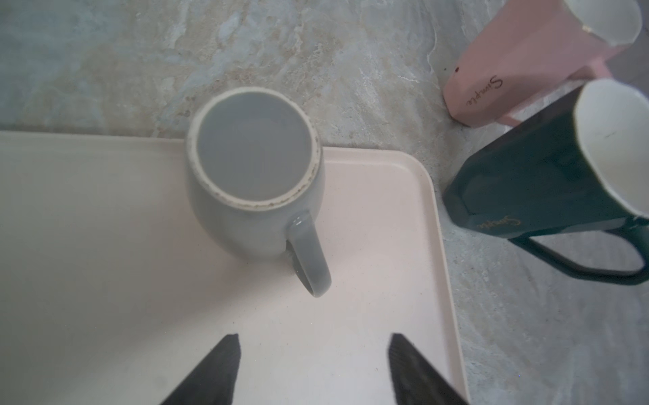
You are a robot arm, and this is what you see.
Measuring sideways from the black mug located at 559,178, which edge of the frame, left or right, could a ruler reach in the shortest distance?
Answer: Right
On the horizontal interval spanning the centers of the black mug located at 559,178 and the grey mug located at 255,170, which end, right or left, is the grey mug located at 255,170 at?
Answer: Left
In a camera coordinate system whose z axis points into the scene, would the pink mug located at 546,43 sit at a lower z than the grey mug located at 255,170?
Answer: No
Which side of the tray located at 125,294 do I nudge, right or left, so it ends up farther from the middle of the image?
Answer: Right
Would the pink mug located at 546,43 be on the right or left hand side of a person facing the camera head-on?
Answer: Left
Ignoring the half of the frame that the part of the tray located at 125,294 is missing from, which half remains to look at, left or right?
Answer: Left
